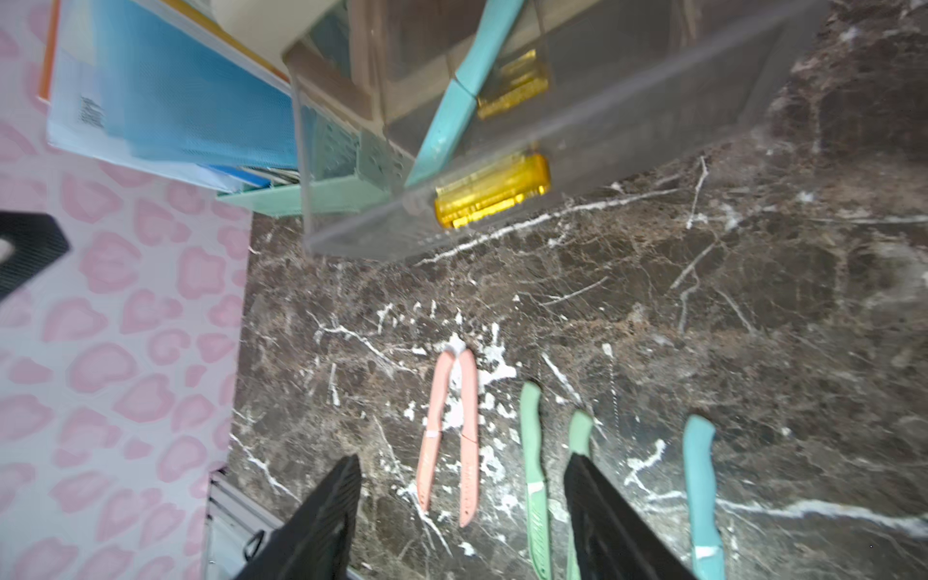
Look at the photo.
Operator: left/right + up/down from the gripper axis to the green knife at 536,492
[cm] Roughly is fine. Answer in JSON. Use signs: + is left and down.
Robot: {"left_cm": -7, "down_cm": 21}
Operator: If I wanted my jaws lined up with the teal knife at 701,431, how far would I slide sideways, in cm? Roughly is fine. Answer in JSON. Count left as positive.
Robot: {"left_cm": -18}
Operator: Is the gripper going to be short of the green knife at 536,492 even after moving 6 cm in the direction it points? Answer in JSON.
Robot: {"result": true}
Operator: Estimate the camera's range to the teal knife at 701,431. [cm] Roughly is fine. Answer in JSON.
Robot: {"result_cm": 25}
